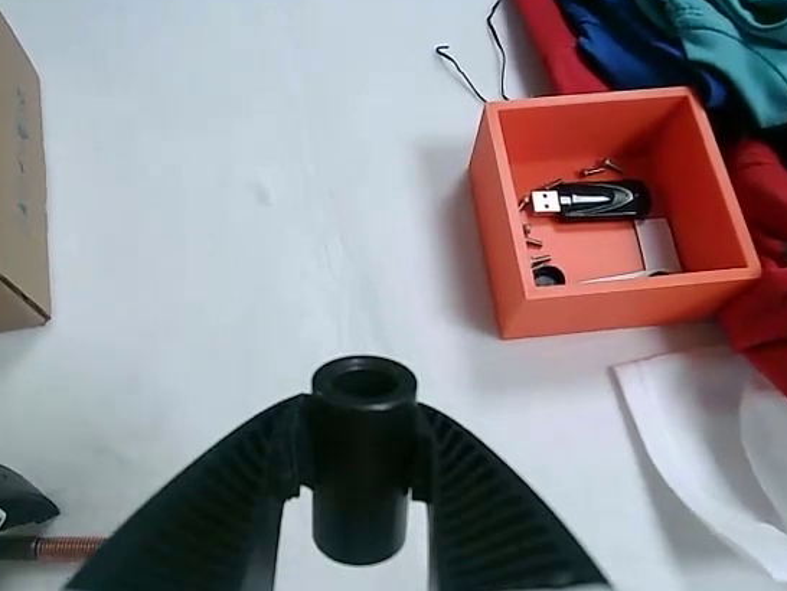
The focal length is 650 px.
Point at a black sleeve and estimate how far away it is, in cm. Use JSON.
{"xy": [362, 456], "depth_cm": 12.1}
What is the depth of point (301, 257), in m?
0.323
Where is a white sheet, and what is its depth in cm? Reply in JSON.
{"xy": [714, 440], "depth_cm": 29.2}
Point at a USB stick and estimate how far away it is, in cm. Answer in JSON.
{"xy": [591, 201], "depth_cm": 32.5}
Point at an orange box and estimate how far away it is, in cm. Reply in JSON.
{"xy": [601, 290], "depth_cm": 26.8}
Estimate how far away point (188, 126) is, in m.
0.349
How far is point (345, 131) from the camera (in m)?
0.350
